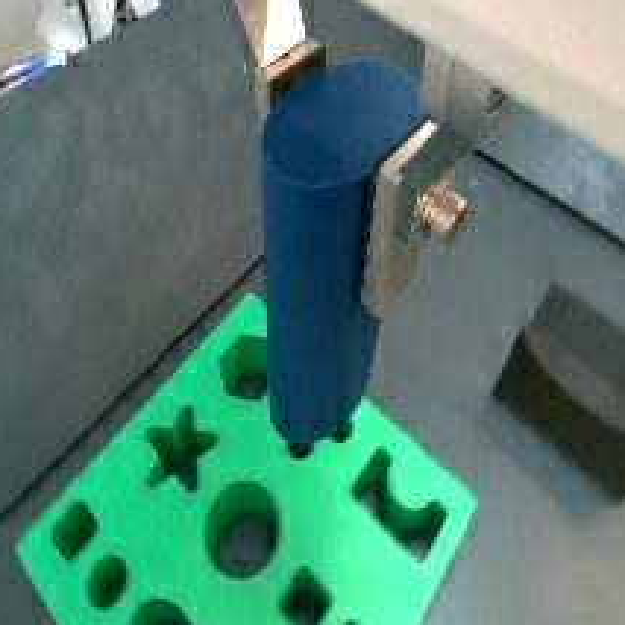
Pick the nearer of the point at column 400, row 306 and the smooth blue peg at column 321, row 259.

The smooth blue peg at column 321, row 259, I think.

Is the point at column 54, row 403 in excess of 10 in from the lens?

Yes

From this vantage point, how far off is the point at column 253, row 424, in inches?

Looks like 14.0 in.

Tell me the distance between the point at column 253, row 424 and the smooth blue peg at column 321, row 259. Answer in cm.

It comes to 24.6 cm.

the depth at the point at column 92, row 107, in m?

Its depth is about 0.390 m.

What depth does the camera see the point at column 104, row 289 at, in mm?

Approximately 407 mm.

